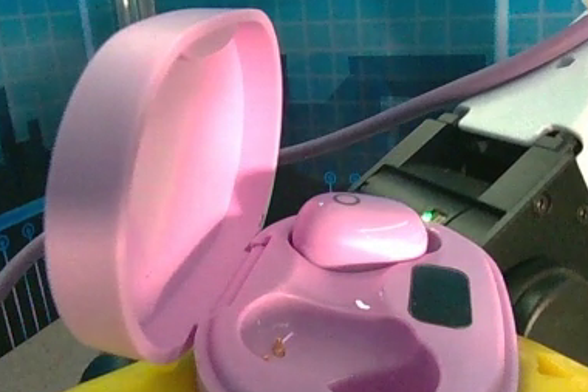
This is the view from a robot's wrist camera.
Operator: Which way, right or left in the image, would the lid at [163, 197] be shoved if the seated earbud at [359, 233] were pushed straight into it?
Robot: Left
Operator: Which way, right or left, should the view swing so the shot moves off the seated earbud at [359, 233] and onto the lid at [163, 197]?
Robot: Left
